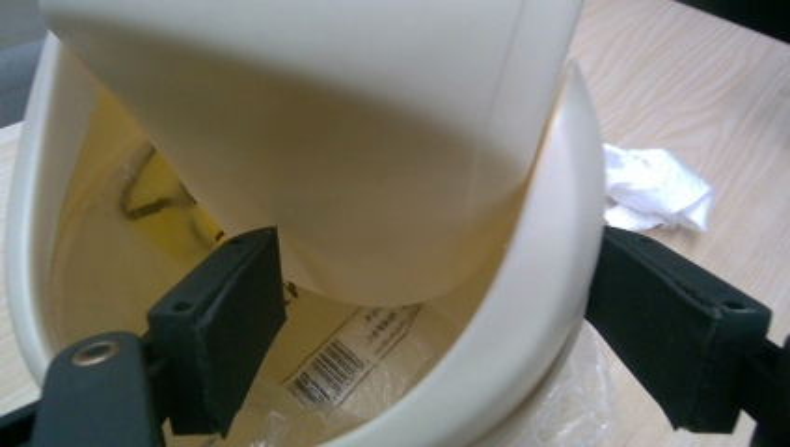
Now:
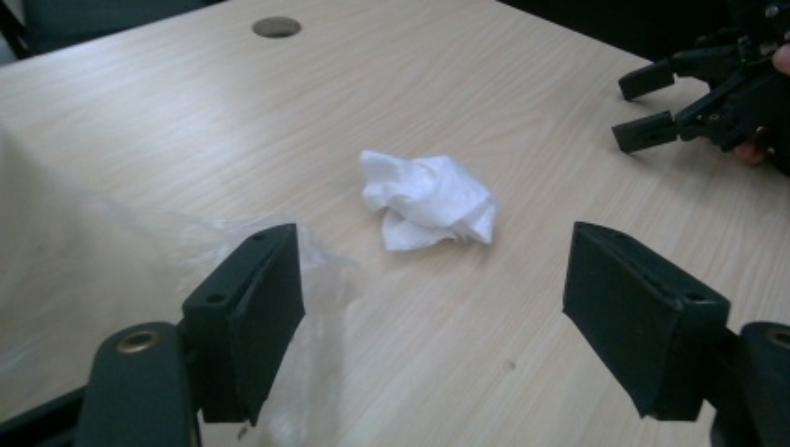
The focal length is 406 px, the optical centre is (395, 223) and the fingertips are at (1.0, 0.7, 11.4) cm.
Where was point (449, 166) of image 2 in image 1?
[671, 160]
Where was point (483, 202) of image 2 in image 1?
[704, 194]
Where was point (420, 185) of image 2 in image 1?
[643, 174]
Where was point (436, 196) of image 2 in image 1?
[665, 186]
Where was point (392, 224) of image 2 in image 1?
[609, 206]
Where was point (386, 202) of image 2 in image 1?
[610, 187]
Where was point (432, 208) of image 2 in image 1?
[660, 196]
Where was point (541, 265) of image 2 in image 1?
[746, 256]
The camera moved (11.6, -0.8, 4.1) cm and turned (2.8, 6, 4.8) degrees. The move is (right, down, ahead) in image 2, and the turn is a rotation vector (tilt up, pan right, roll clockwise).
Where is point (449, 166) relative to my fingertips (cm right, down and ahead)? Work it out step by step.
Same point in image 1: (671, 160)
Lens distortion: small
Corrected for the turn = (671, 160) rotated by (-2.8, -6, -4.8) degrees = (606, 164)
Disparity in x = 606 - 449 = 157 px
Pixels from centre = 606 - 395 = 211 px
Depth = (focal length · move right - pixels from centre · move ahead) / disparity = (406 · 11.6 - 211 · 4.1) / 157 = (4709.6 - 865.1) / 157 = 3844.5 / 157 = 24.5 cm
Right of the camera = (x - centre x) · depth / focal length = (449 - 395) · 24.5 / 406 = 3.3 cm
Down from the camera = (y - centre y) · depth / focal length = (166 - 223) · 24.5 / 406 = -3.4 cm
Offset = (right, down, depth) - fingertips = (3.3, -3.4, 24.5) - (1.0, 0.7, 11.4) = (2.3, -4.1, 13.1) cm
Between the fingers? no
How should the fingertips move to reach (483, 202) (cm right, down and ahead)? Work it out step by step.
Same point in image 1: (704, 194)
Lens distortion: small
Corrected for the turn = (704, 194) rotated by (-2.8, -6, -4.8) degrees = (638, 193)
Disparity in x = 638 - 483 = 155 px
Pixels from centre = 638 - 395 = 243 px
Depth = (focal length · move right - pixels from centre · move ahead) / disparity = (406 · 11.6 - 243 · 4.1) / 155 = (4709.6 - 996.3) / 155 = 3713.3 / 155 = 24.0 cm
Right of the camera = (x - centre x) · depth / focal length = (483 - 395) · 24.0 / 406 = 5.2 cm
Down from the camera = (y - centre y) · depth / focal length = (202 - 223) · 24.0 / 406 = -1.2 cm
Offset = (right, down, depth) - fingertips = (5.2, -1.2, 24.0) - (1.0, 0.7, 11.4) = (4.2, -1.9, 12.6) cm
Between the fingers? no
